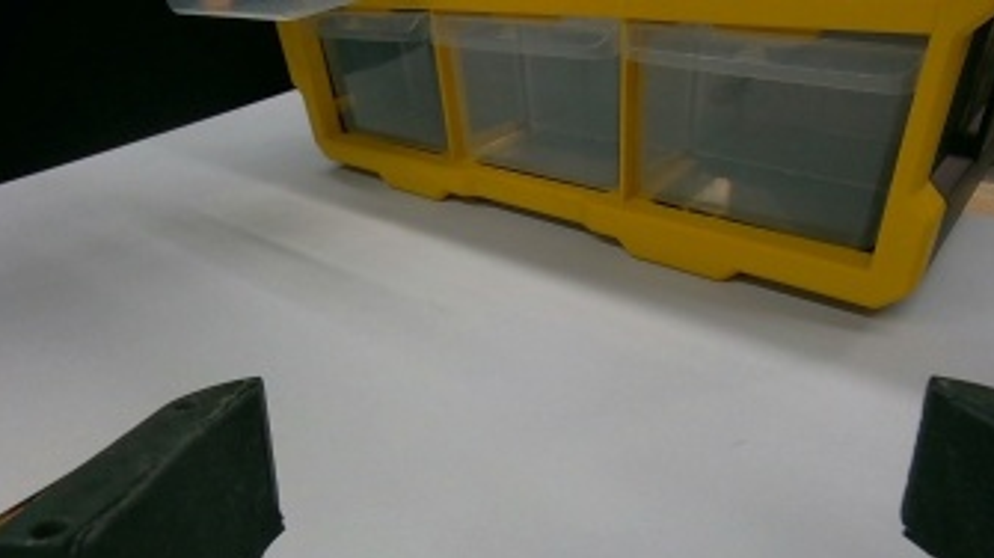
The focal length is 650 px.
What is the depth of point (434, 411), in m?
0.245
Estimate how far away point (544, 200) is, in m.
0.351
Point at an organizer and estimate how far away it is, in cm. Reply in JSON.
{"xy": [761, 138], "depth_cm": 26.8}
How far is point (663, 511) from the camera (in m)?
0.197
